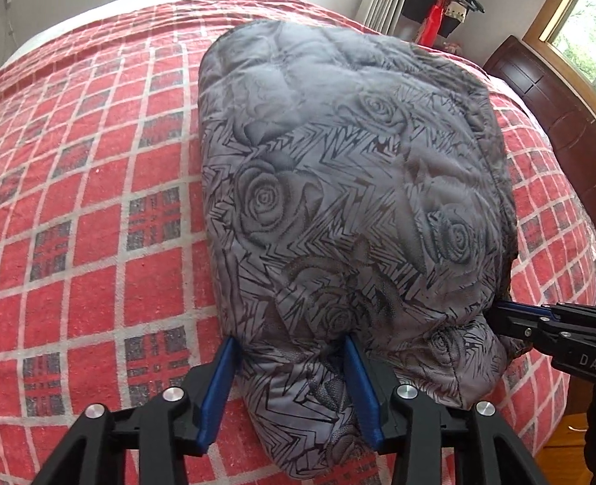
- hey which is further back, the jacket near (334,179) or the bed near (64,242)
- The bed.
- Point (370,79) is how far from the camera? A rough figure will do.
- 14 cm.
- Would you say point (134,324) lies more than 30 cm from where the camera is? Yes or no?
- No.
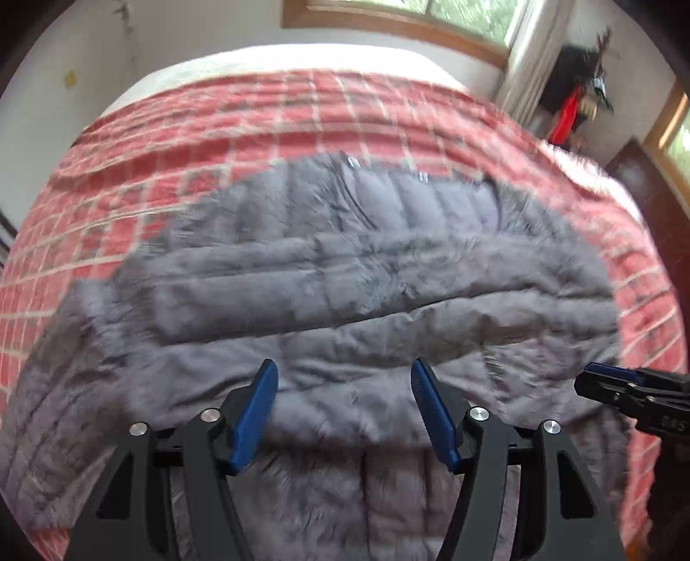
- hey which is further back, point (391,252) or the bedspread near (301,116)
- The bedspread near (301,116).
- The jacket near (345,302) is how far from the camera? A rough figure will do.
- 14 cm.
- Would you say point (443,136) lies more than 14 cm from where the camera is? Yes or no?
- Yes.
